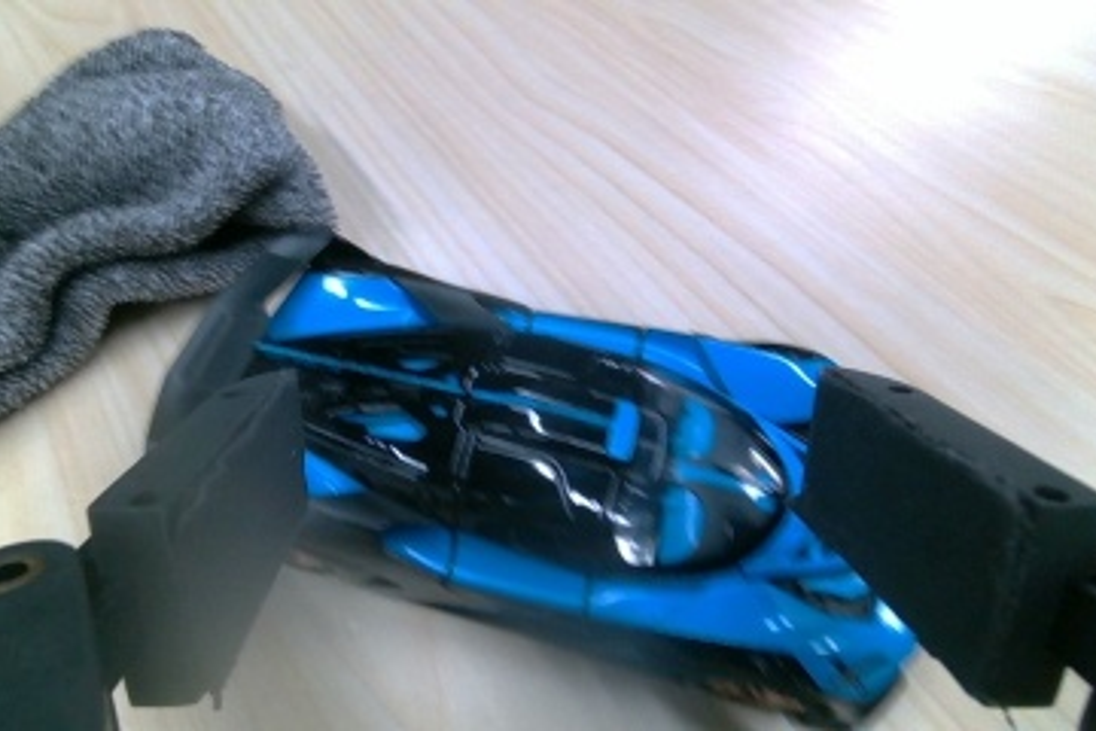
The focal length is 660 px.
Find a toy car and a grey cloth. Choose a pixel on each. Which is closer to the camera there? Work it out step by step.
Toy car: at (555, 455), depth ≈ 11.6 cm
Grey cloth: at (80, 205), depth ≈ 16.8 cm
Compare the depths: 11.6 < 16.8
Closer to the camera: toy car
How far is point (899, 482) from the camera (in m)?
0.08
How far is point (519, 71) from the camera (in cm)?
23.5
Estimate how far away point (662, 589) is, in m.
0.11
